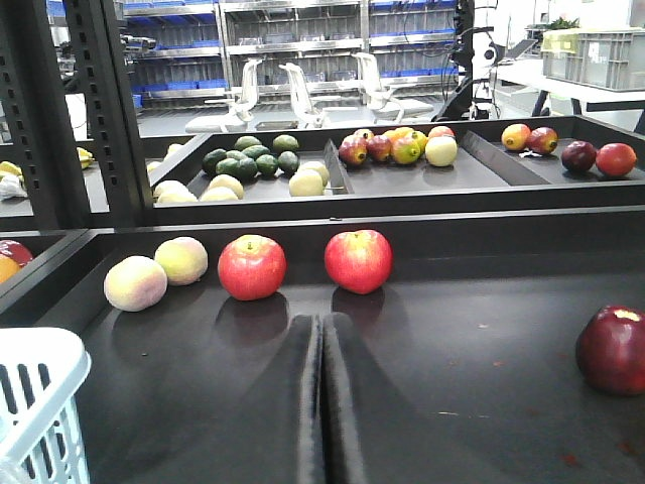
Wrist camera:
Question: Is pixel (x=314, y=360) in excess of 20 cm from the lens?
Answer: no

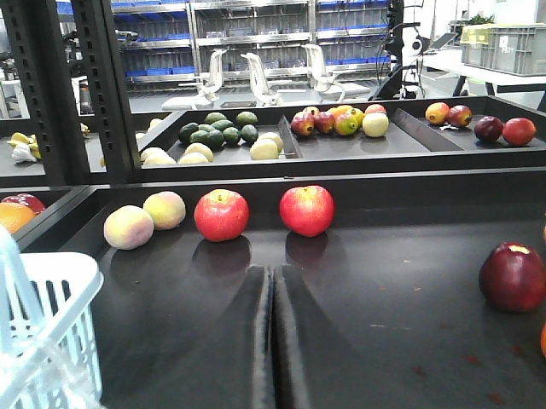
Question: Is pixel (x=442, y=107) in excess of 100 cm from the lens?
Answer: yes

